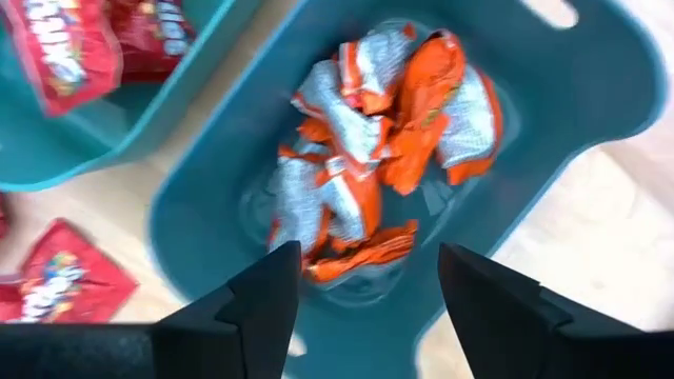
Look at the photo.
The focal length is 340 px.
To centre the red candy packet at (74, 288) in the frame, would a right or left pan of the camera help?
left
Does the red candy packet at (74, 288) appear somewhere other than left of the photo's centre?
no
